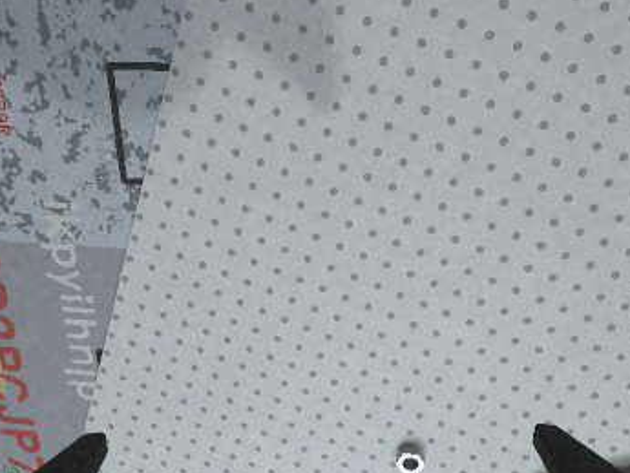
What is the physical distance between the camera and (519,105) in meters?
0.189

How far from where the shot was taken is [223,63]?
19.9 cm

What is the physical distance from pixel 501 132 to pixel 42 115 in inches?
6.12

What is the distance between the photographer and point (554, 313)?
20.9 centimetres

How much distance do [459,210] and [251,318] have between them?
86 millimetres

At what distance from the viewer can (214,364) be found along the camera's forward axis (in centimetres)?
23.8

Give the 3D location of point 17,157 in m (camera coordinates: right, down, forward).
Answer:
(-0.108, -0.028, 0.224)

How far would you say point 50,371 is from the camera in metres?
0.255

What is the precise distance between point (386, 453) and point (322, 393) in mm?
37

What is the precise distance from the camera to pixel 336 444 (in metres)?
0.241

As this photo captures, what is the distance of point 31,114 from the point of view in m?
0.218

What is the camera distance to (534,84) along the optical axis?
0.186 m

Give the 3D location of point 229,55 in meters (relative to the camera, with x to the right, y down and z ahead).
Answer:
(-0.027, -0.057, 0.198)
